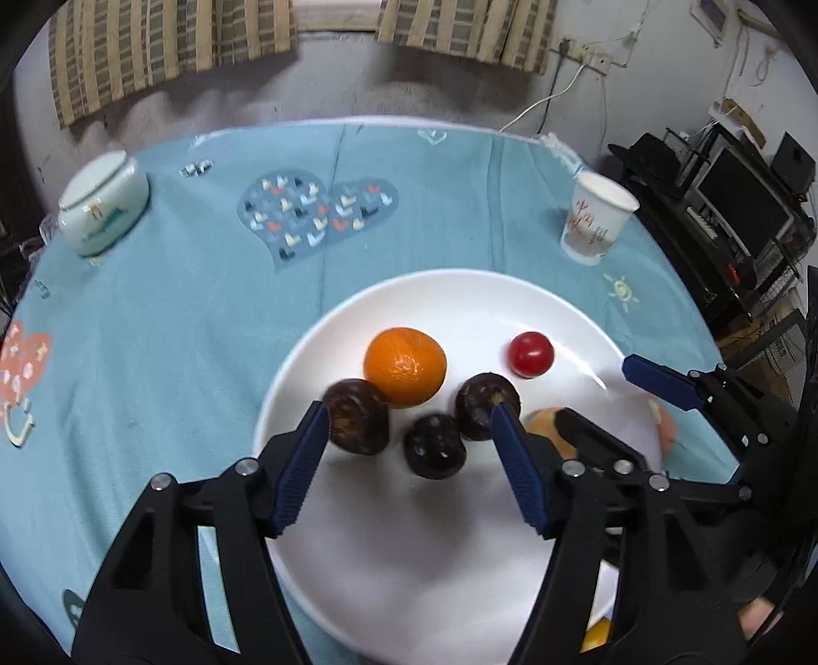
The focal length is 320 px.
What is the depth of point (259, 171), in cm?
31.1
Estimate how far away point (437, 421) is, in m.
0.160
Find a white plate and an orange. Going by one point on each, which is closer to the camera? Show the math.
White plate: pixel (415, 571), depth ≈ 13.3 cm
Orange: pixel (404, 361), depth ≈ 16.3 cm
Compare the depths: 13.3 < 16.3
Answer: white plate
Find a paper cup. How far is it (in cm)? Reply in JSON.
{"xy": [603, 204], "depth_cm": 23.6}
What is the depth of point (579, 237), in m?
0.278
